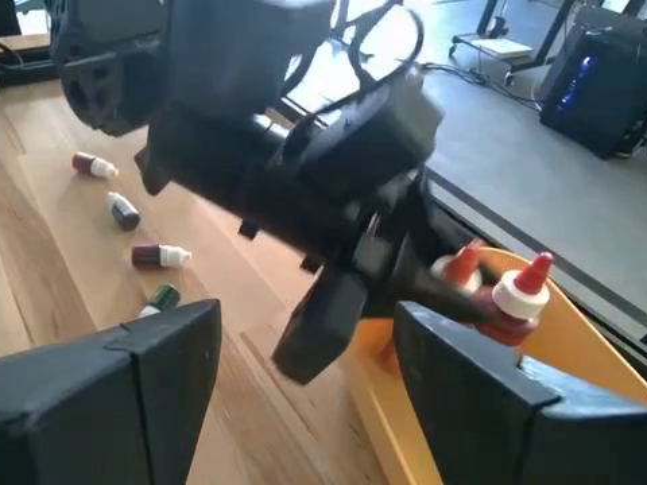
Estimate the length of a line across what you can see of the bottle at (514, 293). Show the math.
Actual size ≈ 3.4 cm
Opposite edges: (503, 276), (536, 325)
Size in pixels = √((536 − 503)² + (325 − 276)²) = 59 px
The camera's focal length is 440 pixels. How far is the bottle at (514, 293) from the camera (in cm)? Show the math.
Depth = focal length × actual size / size in pixels = 440 × 3.4 / 59 = 25.4 cm
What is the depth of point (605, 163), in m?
2.24
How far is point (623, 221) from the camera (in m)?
1.90
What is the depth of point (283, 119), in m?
0.58
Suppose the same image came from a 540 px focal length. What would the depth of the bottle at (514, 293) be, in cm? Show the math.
Depth = focal length × actual size / size in pixels = 540 × 3.4 / 59 = 31.1 cm
